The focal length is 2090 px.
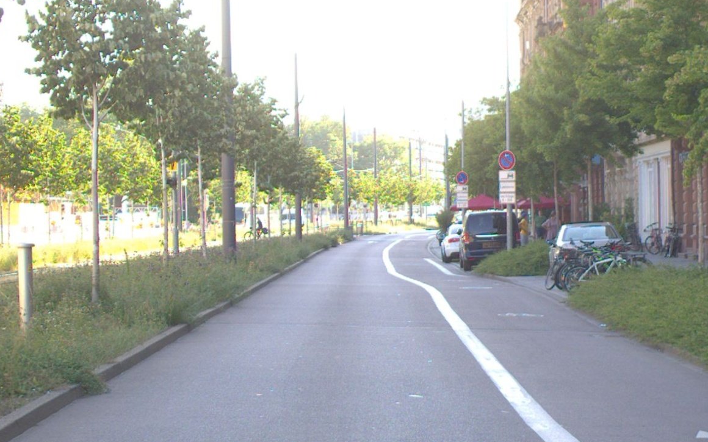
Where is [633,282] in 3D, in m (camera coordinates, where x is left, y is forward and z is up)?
(-5.01, 37.38, -1.10)

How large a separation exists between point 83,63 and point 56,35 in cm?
73

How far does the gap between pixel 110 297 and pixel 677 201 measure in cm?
5292

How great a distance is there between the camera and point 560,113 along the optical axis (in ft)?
195

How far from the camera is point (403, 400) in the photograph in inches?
733

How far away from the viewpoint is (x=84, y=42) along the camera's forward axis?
28.9 meters

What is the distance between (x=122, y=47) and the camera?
28.2 m

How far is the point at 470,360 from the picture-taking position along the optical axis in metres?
24.4

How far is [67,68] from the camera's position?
29.6 m

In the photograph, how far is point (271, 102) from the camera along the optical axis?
59.4 metres

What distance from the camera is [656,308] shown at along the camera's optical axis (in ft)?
99.6

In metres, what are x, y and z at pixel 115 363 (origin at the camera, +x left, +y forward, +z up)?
(2.36, 20.67, -1.40)

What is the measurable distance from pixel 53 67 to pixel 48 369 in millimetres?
11696

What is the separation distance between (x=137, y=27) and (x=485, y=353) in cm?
690

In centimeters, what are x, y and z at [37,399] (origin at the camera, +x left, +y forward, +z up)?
(259, 1718, -145)

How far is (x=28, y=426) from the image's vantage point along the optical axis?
1477cm
